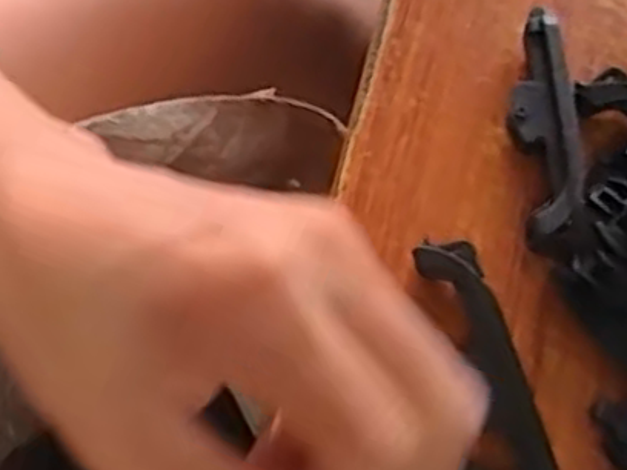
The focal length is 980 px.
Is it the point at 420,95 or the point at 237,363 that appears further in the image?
the point at 420,95

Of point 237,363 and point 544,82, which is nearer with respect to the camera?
point 237,363

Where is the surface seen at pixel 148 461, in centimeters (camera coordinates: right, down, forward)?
(-3.2, 4.4, 18.6)

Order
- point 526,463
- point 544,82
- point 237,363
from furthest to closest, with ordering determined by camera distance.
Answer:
point 544,82, point 526,463, point 237,363

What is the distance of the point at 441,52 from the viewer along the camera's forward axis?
30.8 centimetres

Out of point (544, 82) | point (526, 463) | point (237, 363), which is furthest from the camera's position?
point (544, 82)

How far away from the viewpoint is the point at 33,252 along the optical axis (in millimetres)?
190

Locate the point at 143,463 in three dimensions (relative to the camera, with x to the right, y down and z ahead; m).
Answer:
(-0.033, 0.044, 0.186)

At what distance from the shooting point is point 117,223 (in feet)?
0.603

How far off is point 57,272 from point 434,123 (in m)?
0.146

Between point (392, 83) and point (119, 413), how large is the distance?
15.3 cm

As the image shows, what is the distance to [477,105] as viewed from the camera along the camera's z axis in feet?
0.984

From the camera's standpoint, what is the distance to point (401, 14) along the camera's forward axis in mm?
311

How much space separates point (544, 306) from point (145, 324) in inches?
5.36

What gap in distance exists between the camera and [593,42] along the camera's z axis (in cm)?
31.5

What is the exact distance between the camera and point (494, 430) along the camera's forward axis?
260mm

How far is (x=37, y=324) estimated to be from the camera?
0.189 m

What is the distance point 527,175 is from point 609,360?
0.058 metres

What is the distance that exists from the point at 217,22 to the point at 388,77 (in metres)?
0.159

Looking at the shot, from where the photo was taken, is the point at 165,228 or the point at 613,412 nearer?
the point at 165,228

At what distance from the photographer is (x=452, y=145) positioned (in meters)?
0.295

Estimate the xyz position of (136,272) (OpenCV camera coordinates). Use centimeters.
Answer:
(-3.3, 0.7, 17.8)

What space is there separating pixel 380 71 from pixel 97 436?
6.22 inches
